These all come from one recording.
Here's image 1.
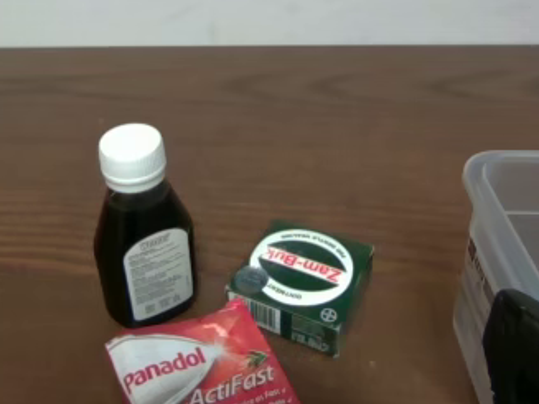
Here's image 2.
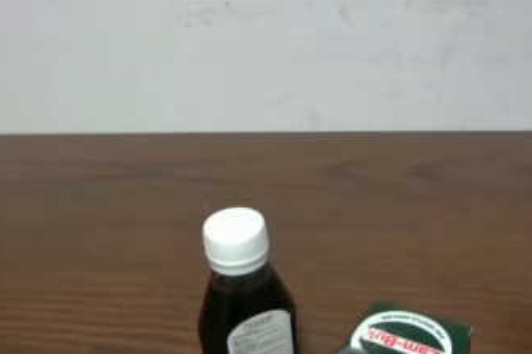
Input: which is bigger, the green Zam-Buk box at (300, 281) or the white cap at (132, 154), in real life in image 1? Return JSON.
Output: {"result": "green Zam-Buk box"}
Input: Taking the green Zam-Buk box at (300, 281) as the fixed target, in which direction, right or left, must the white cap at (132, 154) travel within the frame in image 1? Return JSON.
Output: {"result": "right"}
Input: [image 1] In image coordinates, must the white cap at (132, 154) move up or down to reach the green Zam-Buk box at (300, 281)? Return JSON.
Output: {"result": "down"}
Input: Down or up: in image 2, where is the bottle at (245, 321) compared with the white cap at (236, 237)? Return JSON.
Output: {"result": "down"}
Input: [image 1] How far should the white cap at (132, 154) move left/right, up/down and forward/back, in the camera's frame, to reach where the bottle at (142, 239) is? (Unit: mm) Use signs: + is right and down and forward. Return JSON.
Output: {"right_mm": 2, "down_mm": 42, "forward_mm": 14}
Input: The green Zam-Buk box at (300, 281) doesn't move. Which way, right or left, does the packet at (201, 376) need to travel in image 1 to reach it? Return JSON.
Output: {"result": "right"}
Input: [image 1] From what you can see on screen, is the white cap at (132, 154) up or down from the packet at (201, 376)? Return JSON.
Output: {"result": "up"}
